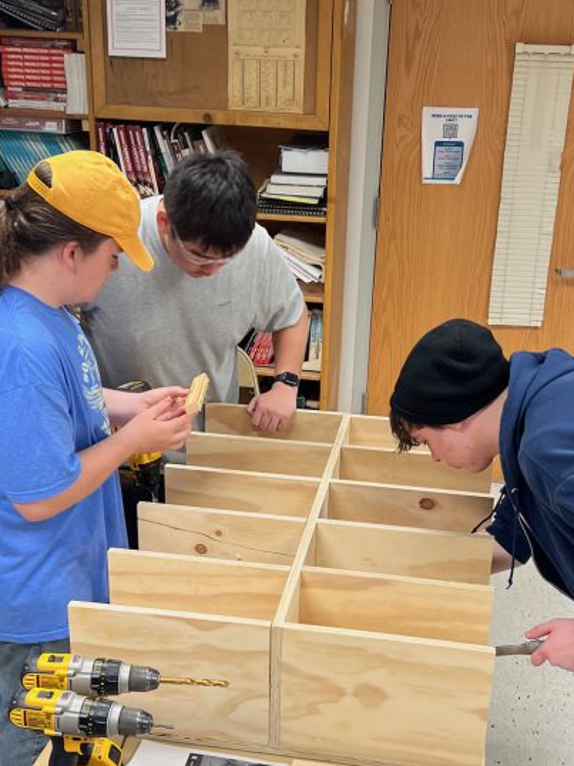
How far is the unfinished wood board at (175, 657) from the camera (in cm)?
168.0
